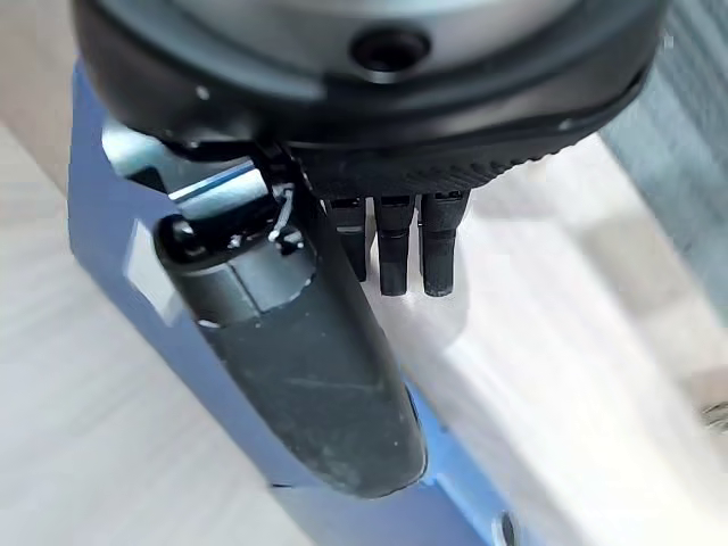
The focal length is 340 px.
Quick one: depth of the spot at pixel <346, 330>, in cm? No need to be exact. 7 centimeters
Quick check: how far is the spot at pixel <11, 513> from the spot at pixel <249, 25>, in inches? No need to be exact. 13 inches
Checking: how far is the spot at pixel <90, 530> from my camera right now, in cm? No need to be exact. 24 centimeters
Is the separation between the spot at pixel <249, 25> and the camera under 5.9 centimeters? Yes
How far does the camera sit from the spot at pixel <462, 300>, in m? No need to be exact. 0.17 meters
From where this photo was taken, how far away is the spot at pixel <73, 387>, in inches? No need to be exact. 10 inches
